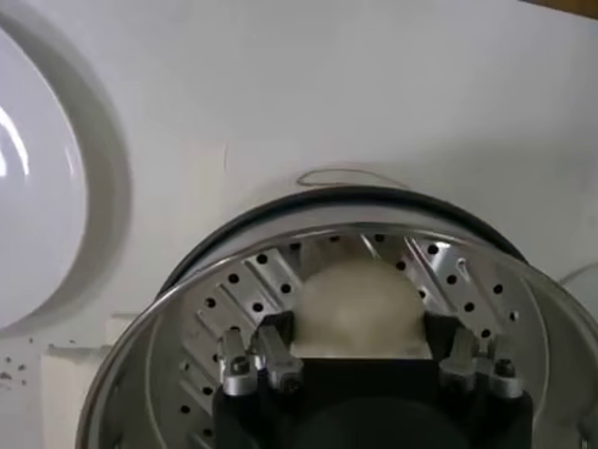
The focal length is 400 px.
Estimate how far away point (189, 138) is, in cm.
36.6
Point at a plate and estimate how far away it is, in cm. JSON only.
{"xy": [14, 167], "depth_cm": 35.3}
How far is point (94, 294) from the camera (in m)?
0.400
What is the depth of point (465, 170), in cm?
40.2
